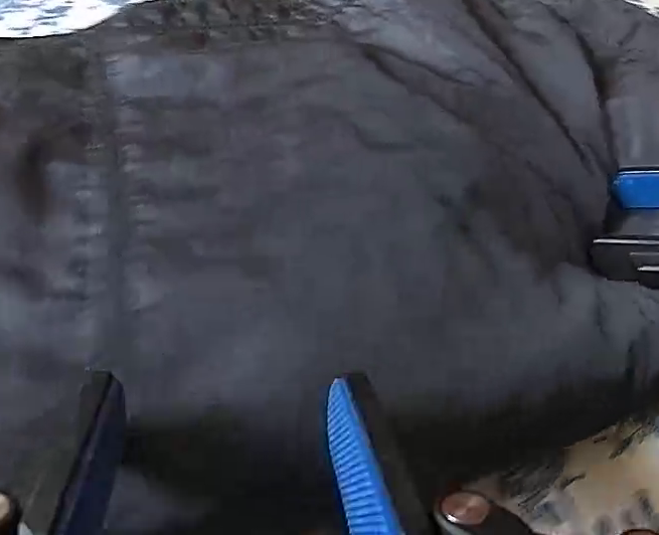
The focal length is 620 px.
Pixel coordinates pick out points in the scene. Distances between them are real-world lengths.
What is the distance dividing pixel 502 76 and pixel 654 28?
0.579 feet

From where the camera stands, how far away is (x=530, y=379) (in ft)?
0.53

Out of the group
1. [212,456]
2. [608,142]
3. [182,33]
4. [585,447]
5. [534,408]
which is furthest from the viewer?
[182,33]

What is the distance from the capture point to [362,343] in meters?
0.15

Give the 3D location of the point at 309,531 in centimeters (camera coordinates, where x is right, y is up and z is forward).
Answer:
(-0.4, -7.2, 15.8)

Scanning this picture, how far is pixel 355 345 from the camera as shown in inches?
6.07

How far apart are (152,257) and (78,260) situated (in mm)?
22

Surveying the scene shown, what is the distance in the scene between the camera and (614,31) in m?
0.36

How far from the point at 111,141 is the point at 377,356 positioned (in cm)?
13.2

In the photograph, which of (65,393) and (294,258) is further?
(294,258)

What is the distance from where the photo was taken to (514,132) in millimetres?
252

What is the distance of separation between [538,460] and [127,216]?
0.15m

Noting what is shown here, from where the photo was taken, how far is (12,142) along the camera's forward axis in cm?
20.4

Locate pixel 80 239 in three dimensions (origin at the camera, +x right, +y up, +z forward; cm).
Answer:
(-7.4, 0.8, 17.4)

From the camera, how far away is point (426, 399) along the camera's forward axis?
15.1 centimetres

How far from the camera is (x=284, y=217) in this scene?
0.603 ft

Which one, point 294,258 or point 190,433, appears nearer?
point 190,433

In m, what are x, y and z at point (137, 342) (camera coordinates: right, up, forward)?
(-0.047, -0.019, 0.147)

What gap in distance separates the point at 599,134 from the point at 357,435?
225 millimetres

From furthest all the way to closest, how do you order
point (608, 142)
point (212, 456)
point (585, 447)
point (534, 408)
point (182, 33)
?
point (182, 33) > point (608, 142) > point (585, 447) > point (534, 408) > point (212, 456)

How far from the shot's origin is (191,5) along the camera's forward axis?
1.124ft

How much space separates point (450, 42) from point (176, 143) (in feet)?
0.49

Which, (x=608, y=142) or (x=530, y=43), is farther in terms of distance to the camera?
(x=530, y=43)
